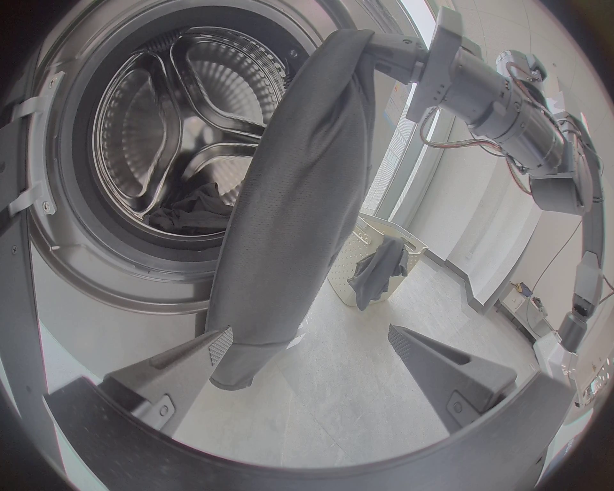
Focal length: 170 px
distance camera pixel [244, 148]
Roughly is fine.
around 15 inches
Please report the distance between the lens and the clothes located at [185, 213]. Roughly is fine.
around 9 inches
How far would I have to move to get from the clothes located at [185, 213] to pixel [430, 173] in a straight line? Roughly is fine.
around 92 inches
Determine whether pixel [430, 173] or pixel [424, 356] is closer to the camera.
pixel [424, 356]
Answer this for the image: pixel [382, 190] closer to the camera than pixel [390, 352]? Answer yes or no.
no
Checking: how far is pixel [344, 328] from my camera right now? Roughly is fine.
around 23 inches
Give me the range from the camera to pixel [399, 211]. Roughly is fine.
around 71 inches
